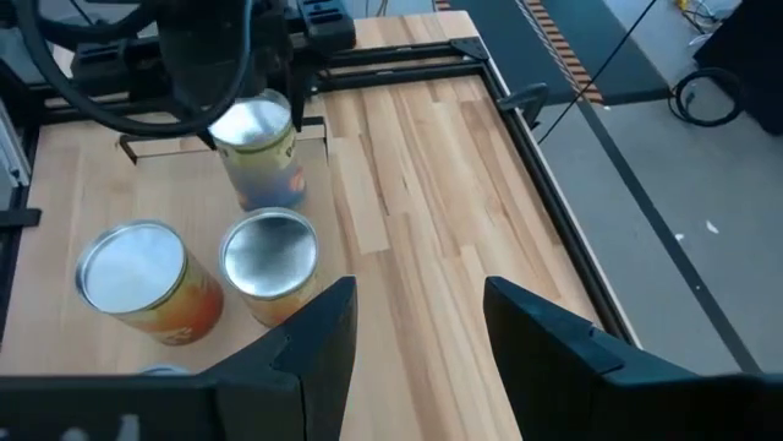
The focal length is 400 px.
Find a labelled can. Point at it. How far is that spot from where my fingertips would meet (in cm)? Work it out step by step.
Where the fingertips would meet: at (428, 290), depth ≈ 10.9 cm
Labelled can: at (144, 283), depth ≈ 26.4 cm
Forward = object depth - fingertip depth = 26.4 - 10.9 = 15.5 cm
Right of the fingertips ≈ -17.4 cm
Down from the fingertips ≈ 2.2 cm
Total distance = √(forward² + right² + down²) = √(15.5² + (-17.4)² + 2.2²) = 23.4 cm
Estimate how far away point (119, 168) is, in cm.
57.8
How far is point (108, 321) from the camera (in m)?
0.47
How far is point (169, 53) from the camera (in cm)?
21.3
